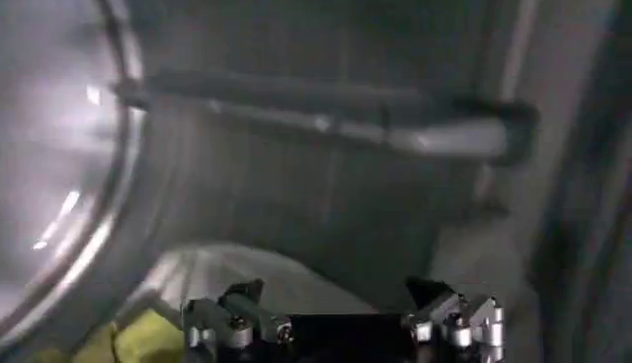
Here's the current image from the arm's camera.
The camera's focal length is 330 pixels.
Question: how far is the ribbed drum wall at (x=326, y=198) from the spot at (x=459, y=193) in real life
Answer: 11.4 centimetres.

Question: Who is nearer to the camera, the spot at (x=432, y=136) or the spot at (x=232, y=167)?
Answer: The spot at (x=432, y=136).

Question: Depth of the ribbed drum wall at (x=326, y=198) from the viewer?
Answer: 30.2 centimetres.

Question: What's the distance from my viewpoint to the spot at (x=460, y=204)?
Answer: 26.4 centimetres.

